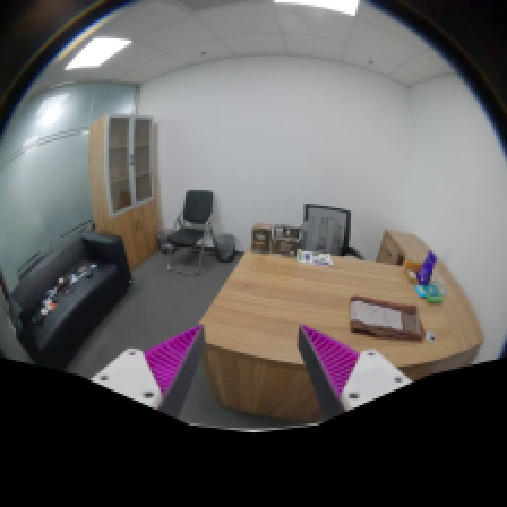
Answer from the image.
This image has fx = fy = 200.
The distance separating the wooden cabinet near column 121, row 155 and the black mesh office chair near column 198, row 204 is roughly 43.6 in.
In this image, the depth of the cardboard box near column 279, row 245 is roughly 40.8 in.
